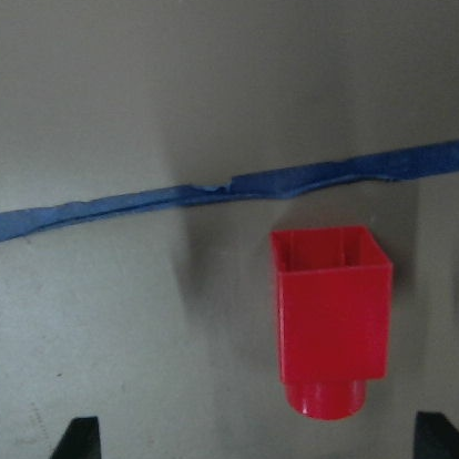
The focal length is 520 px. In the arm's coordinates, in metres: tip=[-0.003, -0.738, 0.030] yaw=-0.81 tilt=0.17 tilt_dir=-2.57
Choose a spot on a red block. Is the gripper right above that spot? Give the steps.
Red block: at (333, 271)
Going straight down, the gripper lands at: (250, 374)
Gap right in the image ≈ 0.021 m
Gap up in the image ≈ 0.053 m
Image right, in the arm's axes = (cos(yaw), sin(yaw)) = (cos(-0.81), sin(-0.81)) = (0.689, -0.724)
Image up, in the arm's axes = (-sin(yaw), cos(yaw)) = (0.724, 0.689)
Move = gap right × image right + gap up × image up = 0.021 × (0.689, -0.724) + 0.053 × (0.724, 0.689) = (0.053, 0.021) m
New position = tip + move = (-0.003, -0.738) + (0.053, 0.021) = (0.050, -0.717) m
Distance to move = √(0.053² + 0.021²) = 0.057 m
Lined up (within 0.02 m)? 0.057 ≥ 0.02, so no
